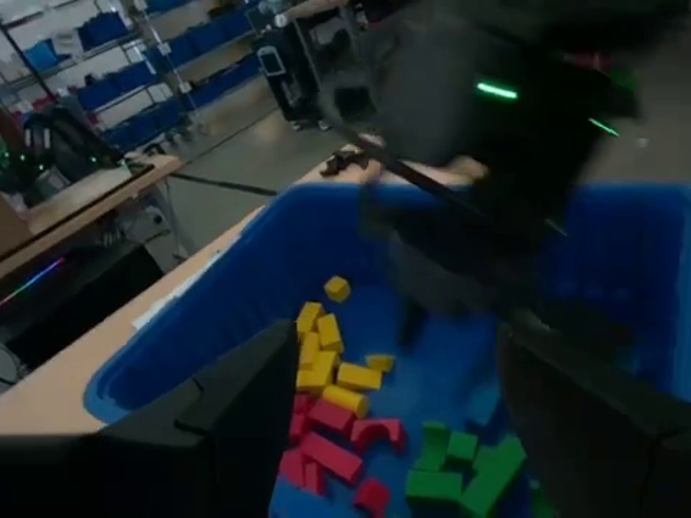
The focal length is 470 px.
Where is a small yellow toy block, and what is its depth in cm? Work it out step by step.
Pixel: (359, 379)
Opposite edges: (339, 374), (380, 382)
Size in the image = sqrt((380 - 339)^2 + (382 - 374)^2) = 42 px
True size: about 5.9 cm
Distance = focal length * true size / size in the image = 470 * 5.9 / 42 = 66.0 cm
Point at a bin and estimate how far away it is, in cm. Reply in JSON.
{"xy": [631, 264], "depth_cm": 54.5}
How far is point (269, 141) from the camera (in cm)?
418.6
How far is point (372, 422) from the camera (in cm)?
57.3
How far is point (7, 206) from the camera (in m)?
1.937
